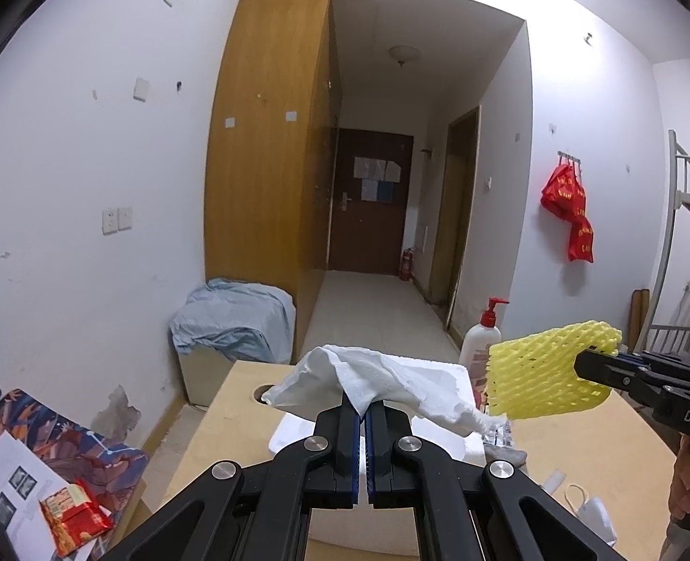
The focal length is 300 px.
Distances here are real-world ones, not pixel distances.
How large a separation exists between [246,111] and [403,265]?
10.065 feet

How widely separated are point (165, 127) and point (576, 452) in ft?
5.64

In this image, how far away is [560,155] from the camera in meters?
1.33

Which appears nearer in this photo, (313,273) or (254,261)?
(254,261)

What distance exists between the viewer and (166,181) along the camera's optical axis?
1142 millimetres

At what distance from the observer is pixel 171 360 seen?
1279 millimetres

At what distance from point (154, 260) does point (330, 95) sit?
1.97m

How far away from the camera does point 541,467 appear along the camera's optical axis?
1.041 feet

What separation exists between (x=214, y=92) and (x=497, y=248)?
2.04 meters

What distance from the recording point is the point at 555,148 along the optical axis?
132.0cm

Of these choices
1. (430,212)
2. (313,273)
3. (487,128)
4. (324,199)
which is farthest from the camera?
(430,212)

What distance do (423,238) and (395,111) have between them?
1.88 metres

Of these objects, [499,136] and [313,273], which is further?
[313,273]

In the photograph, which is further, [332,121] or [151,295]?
[332,121]

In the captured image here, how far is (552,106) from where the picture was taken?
4.078ft

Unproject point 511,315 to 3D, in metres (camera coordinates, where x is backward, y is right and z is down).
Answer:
(-1.620, 1.032, 0.202)

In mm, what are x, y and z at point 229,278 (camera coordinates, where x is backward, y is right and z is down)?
(-1703, -702, -20)

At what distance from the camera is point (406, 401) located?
9.2cm

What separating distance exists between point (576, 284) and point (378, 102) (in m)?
3.42

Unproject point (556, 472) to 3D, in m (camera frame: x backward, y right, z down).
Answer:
(-0.291, 0.323, 0.285)

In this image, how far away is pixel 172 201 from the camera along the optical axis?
1215mm

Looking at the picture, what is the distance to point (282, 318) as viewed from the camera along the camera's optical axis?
1.58m

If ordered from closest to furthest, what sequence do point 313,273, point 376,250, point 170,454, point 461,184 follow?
point 170,454 < point 313,273 < point 461,184 < point 376,250
